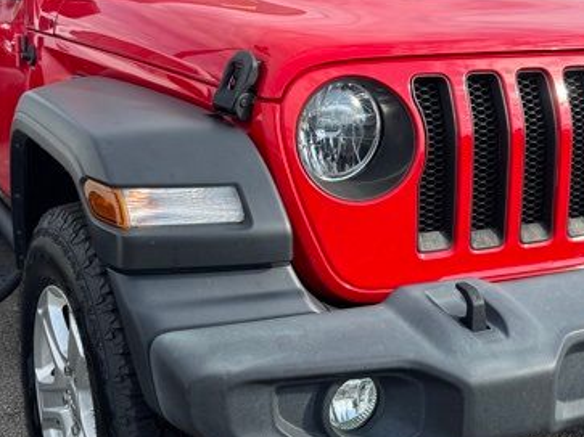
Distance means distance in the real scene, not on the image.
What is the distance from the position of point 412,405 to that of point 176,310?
480 millimetres

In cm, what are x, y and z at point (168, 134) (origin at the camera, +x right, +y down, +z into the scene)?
(-25, -17, 187)

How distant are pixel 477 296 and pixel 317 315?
1.00ft

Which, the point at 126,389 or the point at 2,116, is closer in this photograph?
the point at 126,389

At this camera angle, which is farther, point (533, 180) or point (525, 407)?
point (533, 180)

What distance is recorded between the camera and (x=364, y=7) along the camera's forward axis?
7.42ft

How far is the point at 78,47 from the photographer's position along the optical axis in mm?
2702

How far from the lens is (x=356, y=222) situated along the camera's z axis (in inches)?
74.7

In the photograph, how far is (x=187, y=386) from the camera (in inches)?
63.5

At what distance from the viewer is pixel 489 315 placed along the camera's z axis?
5.75ft

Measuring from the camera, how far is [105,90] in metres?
2.26

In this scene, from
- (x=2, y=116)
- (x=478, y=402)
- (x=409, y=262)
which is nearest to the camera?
(x=478, y=402)

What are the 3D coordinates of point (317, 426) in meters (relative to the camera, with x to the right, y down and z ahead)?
(0.05, 0.39, 1.73)

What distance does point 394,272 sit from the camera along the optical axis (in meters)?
1.95

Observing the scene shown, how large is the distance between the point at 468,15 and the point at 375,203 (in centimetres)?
62

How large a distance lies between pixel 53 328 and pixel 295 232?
0.76 meters

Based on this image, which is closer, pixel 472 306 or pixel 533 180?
pixel 472 306

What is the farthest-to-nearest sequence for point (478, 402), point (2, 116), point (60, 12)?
point (2, 116)
point (60, 12)
point (478, 402)

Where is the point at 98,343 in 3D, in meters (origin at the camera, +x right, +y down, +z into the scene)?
(-0.39, 0.25, 1.88)

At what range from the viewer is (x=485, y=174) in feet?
6.71

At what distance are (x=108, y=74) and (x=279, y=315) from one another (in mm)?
1061

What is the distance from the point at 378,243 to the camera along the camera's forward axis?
1922 mm

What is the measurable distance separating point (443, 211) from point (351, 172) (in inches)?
9.0
